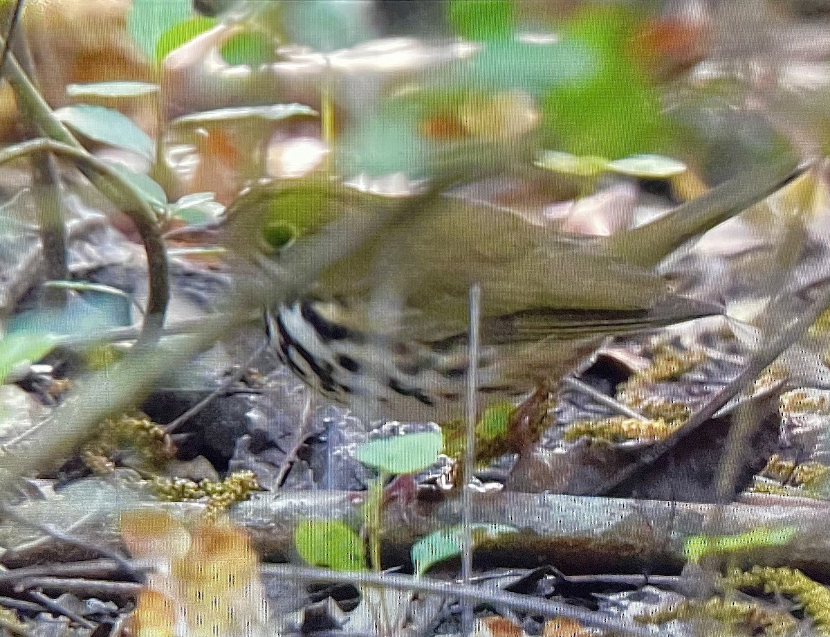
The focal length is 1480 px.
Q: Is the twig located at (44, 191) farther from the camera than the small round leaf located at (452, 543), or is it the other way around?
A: Between the twig located at (44, 191) and the small round leaf located at (452, 543), the greater distance from the camera belongs to the twig.
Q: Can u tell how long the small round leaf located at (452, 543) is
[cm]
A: At full length, the small round leaf located at (452, 543) measures close to 2.1 centimeters.
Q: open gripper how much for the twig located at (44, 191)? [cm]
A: Measured across, the twig located at (44, 191) comes to 0.7 centimeters.
